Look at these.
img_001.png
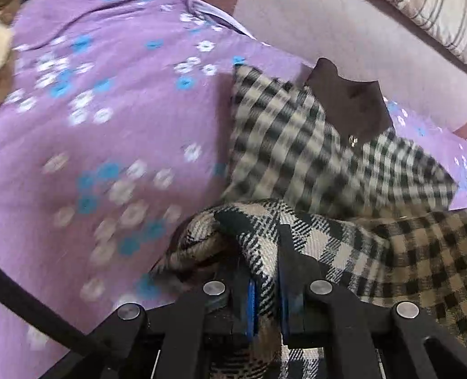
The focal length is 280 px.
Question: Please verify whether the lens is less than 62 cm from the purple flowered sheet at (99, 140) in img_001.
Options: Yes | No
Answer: Yes

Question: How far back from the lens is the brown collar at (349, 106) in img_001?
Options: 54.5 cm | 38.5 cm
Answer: 38.5 cm

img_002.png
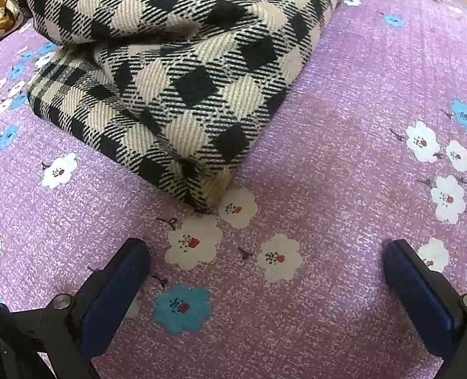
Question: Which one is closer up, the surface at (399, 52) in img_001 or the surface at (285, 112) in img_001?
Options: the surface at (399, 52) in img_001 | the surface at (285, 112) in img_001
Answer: the surface at (285, 112) in img_001

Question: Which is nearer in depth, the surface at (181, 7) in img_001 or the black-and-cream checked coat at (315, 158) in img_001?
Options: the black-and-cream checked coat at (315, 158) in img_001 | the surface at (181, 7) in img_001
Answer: the black-and-cream checked coat at (315, 158) in img_001

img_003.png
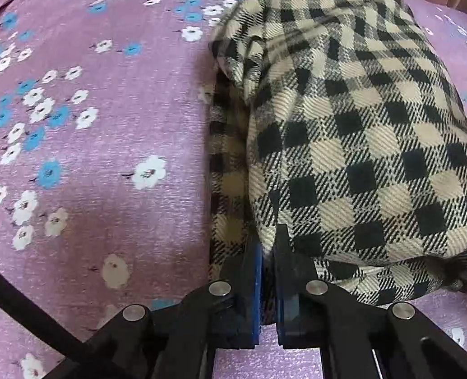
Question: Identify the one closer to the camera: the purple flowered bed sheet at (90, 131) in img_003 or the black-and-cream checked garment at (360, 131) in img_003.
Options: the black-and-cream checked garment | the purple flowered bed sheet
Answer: the black-and-cream checked garment

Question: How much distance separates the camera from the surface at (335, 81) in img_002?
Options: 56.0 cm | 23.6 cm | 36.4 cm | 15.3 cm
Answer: 15.3 cm

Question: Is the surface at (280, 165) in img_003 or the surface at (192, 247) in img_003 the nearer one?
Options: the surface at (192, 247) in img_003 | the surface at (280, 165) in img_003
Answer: the surface at (280, 165) in img_003

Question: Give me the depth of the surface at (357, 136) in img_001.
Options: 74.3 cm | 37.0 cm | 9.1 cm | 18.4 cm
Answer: 37.0 cm

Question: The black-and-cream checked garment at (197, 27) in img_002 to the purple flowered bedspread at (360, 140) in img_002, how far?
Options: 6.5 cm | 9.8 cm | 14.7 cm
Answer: 9.8 cm

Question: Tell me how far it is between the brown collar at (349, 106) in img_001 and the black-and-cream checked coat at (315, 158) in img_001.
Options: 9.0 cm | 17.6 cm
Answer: 17.6 cm

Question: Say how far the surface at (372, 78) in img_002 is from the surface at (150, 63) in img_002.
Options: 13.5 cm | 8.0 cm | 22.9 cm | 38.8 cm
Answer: 13.5 cm

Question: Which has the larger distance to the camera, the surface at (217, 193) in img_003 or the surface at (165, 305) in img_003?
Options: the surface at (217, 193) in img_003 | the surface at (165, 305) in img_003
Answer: the surface at (217, 193) in img_003

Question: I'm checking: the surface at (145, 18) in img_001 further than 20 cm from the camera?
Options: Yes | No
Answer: Yes

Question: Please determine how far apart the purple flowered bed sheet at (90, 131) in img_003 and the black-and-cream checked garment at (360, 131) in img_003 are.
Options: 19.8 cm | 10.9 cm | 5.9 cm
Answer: 19.8 cm

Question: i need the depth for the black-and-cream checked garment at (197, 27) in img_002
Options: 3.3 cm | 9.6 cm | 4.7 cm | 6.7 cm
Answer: 9.6 cm

